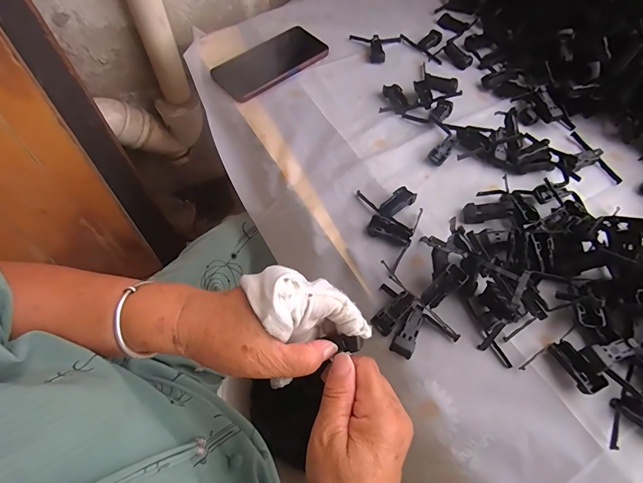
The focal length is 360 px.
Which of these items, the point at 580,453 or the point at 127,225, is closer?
the point at 580,453

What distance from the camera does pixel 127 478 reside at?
0.665 ft

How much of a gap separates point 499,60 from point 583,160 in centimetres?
20.1

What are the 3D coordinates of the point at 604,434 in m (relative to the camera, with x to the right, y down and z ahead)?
(0.232, 0.158, 0.300)

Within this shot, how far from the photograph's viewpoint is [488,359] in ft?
1.10

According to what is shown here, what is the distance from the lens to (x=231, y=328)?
23.9 cm

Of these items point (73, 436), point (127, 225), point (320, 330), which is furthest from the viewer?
point (127, 225)

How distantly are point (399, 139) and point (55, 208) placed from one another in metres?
0.60

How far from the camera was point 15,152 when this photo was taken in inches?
21.96

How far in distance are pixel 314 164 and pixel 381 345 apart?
224mm

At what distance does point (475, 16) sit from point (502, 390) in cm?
57.3

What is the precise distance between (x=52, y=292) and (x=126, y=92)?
0.55m

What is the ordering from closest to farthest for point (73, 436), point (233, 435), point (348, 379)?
point (73, 436), point (348, 379), point (233, 435)

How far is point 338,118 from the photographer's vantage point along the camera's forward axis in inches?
18.96

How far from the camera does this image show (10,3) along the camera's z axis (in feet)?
1.57

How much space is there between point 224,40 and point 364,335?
0.49 meters

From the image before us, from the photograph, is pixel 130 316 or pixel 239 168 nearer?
pixel 130 316

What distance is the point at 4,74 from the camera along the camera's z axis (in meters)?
0.48

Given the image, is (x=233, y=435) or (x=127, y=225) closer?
(x=233, y=435)

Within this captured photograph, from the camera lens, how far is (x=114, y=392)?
0.23 meters

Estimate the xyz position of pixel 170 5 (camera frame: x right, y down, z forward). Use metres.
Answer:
(-0.250, -0.392, 0.605)

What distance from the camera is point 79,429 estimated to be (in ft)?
0.65

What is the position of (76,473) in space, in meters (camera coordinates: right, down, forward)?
(-0.127, 0.120, 0.188)
